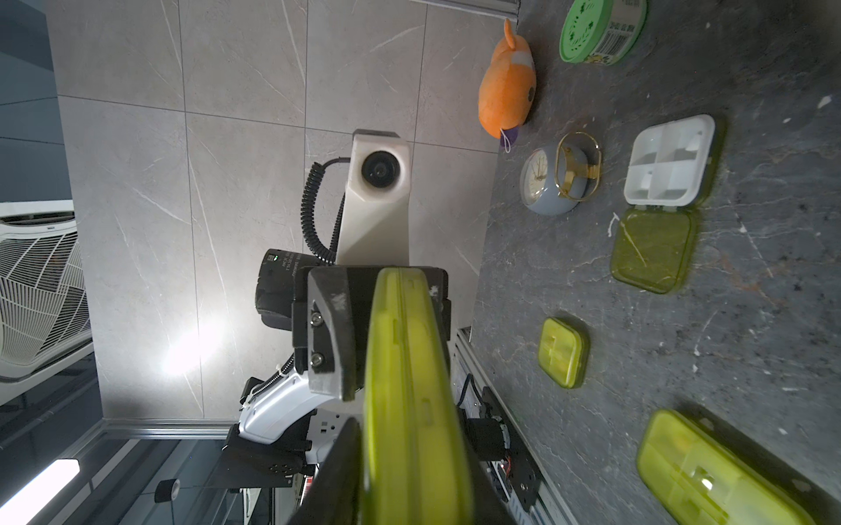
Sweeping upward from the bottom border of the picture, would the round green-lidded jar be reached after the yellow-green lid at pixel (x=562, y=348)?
Yes.
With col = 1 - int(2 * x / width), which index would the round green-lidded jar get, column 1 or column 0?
Column 0.
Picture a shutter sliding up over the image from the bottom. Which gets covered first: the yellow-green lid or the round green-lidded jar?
The yellow-green lid.
